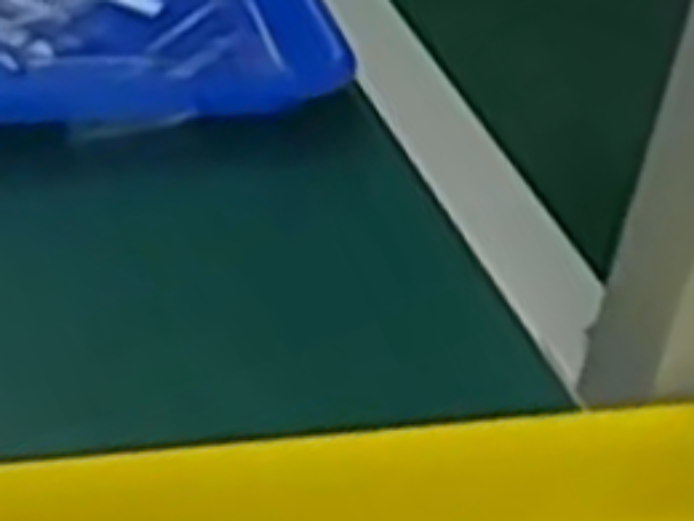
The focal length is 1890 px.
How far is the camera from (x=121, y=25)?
32.75 inches

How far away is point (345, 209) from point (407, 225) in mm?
27

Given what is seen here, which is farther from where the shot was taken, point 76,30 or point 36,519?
point 76,30

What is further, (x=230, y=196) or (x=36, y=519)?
(x=230, y=196)

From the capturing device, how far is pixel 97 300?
2.362ft

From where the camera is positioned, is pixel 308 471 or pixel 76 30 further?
pixel 76 30

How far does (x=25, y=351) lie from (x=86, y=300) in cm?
3.1

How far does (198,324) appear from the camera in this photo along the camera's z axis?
0.715 metres

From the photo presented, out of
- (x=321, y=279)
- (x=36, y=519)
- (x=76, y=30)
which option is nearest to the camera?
(x=36, y=519)

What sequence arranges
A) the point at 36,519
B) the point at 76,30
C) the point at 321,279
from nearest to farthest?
the point at 36,519 < the point at 321,279 < the point at 76,30

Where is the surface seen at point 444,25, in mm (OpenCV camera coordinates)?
(50, -121, 980)

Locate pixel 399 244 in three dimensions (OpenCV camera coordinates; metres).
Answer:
(0.020, -0.006, 0.737)

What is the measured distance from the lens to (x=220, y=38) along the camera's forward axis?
0.827m

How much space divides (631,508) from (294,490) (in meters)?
0.107

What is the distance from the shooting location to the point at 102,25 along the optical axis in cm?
83.4

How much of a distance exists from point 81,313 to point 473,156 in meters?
0.388

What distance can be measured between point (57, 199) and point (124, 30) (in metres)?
0.121

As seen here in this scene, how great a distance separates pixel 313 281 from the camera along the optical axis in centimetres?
73.5

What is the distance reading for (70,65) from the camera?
79.1 centimetres

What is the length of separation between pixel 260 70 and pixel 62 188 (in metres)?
0.110

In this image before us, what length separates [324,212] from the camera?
0.755 m

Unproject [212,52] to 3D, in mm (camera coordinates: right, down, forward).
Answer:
(-58, -90, 817)

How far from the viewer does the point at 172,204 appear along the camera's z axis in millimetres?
747
